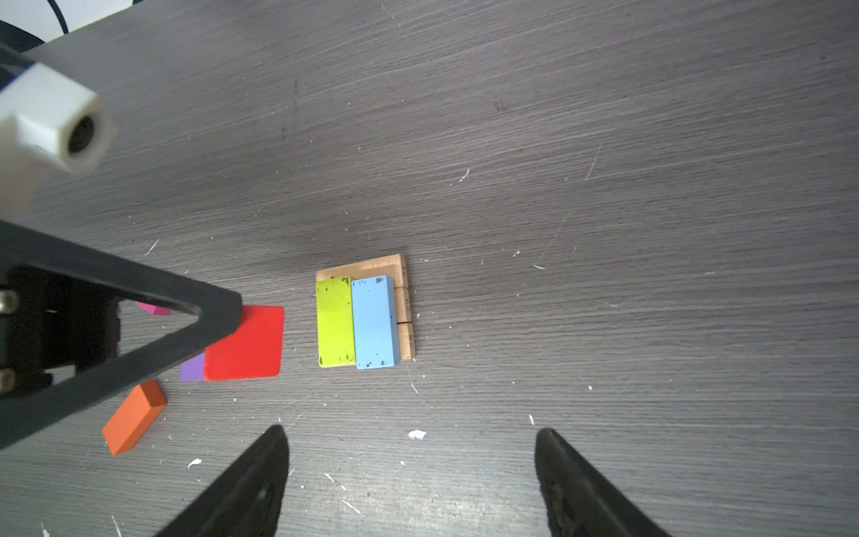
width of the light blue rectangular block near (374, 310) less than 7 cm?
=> yep
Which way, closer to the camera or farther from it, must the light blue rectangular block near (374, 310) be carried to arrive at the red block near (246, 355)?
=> closer
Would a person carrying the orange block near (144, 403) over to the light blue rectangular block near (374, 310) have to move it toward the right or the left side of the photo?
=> right
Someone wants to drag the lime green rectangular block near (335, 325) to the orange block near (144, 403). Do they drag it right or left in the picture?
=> left
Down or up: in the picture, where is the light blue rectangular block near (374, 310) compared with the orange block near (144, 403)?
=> up
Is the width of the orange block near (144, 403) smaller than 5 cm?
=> yep
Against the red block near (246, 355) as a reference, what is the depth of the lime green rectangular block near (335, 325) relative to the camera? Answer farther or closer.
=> farther
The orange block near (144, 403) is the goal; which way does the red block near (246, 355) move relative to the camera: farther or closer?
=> farther
